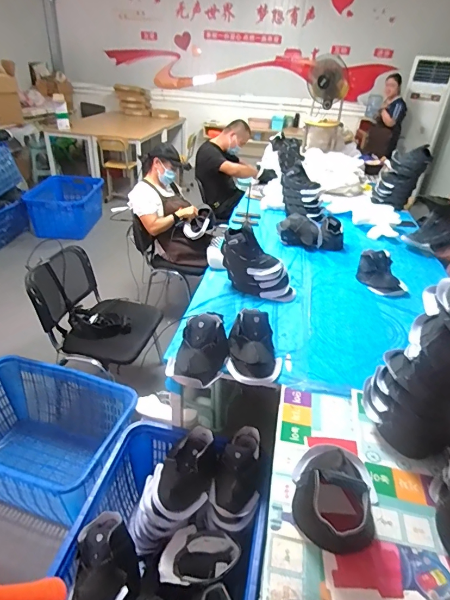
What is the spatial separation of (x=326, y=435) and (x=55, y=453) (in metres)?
1.428

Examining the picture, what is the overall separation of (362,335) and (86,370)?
4.186 ft

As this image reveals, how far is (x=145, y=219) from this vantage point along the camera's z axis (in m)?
2.474

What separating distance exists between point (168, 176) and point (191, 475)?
2.017m

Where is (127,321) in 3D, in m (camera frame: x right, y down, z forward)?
(-0.512, 0.113, 2.052)

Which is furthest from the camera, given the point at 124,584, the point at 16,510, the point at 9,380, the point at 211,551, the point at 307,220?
the point at 307,220

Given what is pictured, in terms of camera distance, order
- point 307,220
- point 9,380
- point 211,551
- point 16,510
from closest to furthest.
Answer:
point 211,551, point 16,510, point 9,380, point 307,220

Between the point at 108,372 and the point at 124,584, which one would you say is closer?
the point at 124,584

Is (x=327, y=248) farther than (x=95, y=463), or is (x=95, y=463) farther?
(x=327, y=248)

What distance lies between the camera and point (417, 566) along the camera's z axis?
85.1 centimetres

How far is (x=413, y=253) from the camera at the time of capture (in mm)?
2293

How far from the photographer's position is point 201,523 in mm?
1418

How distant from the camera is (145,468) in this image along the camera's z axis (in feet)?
5.323

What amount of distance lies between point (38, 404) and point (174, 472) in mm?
1039

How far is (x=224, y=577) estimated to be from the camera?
4.038 feet

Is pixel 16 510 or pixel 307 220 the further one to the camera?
pixel 307 220

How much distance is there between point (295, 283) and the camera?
6.086ft

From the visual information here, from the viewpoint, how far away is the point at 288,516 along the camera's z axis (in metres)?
0.929

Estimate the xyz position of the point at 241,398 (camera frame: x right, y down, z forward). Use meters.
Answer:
(0.094, 0.554, 2.196)

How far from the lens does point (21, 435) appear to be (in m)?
1.959

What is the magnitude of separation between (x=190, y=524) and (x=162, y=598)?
0.221 meters

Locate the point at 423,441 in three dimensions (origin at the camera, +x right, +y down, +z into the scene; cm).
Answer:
(52.8, 37.5, 103.3)

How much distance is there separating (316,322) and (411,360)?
0.622 meters
